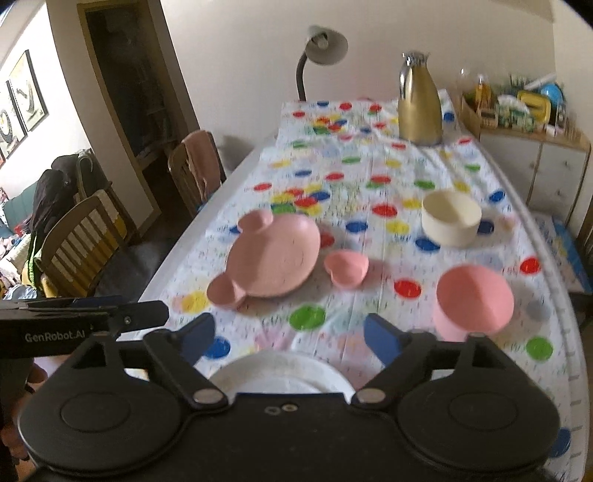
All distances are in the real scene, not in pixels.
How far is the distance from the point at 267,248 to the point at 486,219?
44.1cm

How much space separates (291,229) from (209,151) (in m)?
0.984

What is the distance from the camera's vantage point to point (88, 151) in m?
1.548

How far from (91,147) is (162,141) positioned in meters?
1.535

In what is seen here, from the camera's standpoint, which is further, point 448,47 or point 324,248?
point 448,47

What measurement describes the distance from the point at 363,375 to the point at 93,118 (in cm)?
232.3

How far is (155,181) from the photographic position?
9.743ft

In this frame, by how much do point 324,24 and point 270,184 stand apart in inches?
31.82

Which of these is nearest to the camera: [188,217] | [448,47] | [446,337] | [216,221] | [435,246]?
[446,337]

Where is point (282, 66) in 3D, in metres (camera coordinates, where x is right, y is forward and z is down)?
(-0.037, 1.026, -0.824)

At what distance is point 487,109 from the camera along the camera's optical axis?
702mm

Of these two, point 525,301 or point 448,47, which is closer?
point 525,301

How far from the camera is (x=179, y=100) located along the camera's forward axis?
7.838 ft

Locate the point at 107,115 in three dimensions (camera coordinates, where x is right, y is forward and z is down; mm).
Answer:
(-1465, 1642, -1091)

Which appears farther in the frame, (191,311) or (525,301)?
(191,311)

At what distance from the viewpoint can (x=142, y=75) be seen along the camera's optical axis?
2325 millimetres

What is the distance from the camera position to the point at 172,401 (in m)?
0.051

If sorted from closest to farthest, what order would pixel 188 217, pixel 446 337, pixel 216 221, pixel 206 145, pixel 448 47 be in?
pixel 446 337, pixel 216 221, pixel 448 47, pixel 206 145, pixel 188 217

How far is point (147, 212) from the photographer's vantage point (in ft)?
7.263

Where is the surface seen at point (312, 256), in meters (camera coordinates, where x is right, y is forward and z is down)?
(0.034, 0.449, 0.007)

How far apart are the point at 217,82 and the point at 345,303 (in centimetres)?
125.6

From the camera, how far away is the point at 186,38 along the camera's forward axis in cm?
97.7

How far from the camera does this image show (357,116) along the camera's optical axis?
0.914 metres
